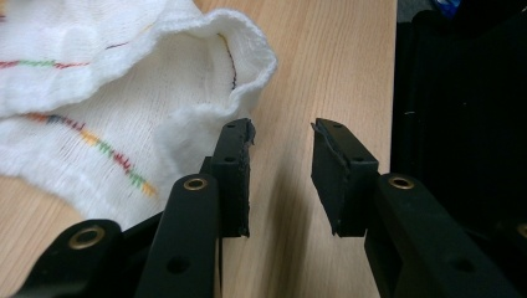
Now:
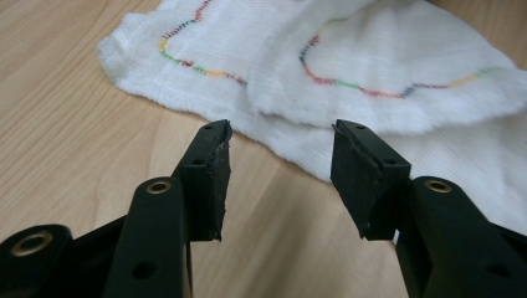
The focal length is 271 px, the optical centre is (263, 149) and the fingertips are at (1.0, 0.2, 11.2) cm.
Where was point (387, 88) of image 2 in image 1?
[77, 58]
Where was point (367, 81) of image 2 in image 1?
[62, 55]
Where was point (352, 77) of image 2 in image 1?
[41, 54]
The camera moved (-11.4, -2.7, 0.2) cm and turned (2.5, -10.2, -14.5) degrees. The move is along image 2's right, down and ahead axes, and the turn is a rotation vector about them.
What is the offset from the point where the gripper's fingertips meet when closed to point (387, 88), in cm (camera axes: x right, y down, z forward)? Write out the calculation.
In image 1: (77, 58)
Lens distortion: small
With the camera's turn undone = (77, 58) rotated by (-2.5, 10.2, 14.5) degrees = (166, 45)
Shift in x = 166 - 387 = -221 px
Pixels from centre = 166 - 263 = -97 px
Depth = (focal length · move right - pixels from centre · move ahead) / shift = (271 · (-11.4) - (-97) · 0.2) / (-221) = (-3089.4 - (-19.4)) / (-221) = -3070 / (-221) = 13.9 cm
Right of the camera = (x - centre x) · depth / focal length = (387 - 263) · 13.9 / 271 = 6.4 cm
Down from the camera = (y - centre y) · depth / focal length = (88 - 149) · 13.9 / 271 = -3.1 cm
Offset = (right, down, depth) - fingertips = (6.4, -3.1, 13.9) - (1.0, 0.2, 11.2) = (5.4, -3.3, 2.7) cm
Between the fingers? no
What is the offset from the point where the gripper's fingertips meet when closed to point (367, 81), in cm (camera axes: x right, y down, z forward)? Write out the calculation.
In image 1: (62, 55)
Lens distortion: small
With the camera's turn undone = (62, 55) rotated by (-2.5, 10.2, 14.5) degrees = (155, 40)
Shift in x = 155 - 367 = -212 px
Pixels from centre = 155 - 263 = -108 px
Depth = (focal length · move right - pixels from centre · move ahead) / shift = (271 · (-11.4) - (-108) · 0.2) / (-212) = (-3089.4 - (-21.6)) / (-212) = -3067.8 / (-212) = 14.5 cm
Right of the camera = (x - centre x) · depth / focal length = (367 - 263) · 14.5 / 271 = 5.6 cm
Down from the camera = (y - centre y) · depth / focal length = (81 - 149) · 14.5 / 271 = -3.6 cm
Offset = (right, down, depth) - fingertips = (5.6, -3.6, 14.5) - (1.0, 0.2, 11.2) = (4.6, -3.8, 3.3) cm
Between the fingers? no
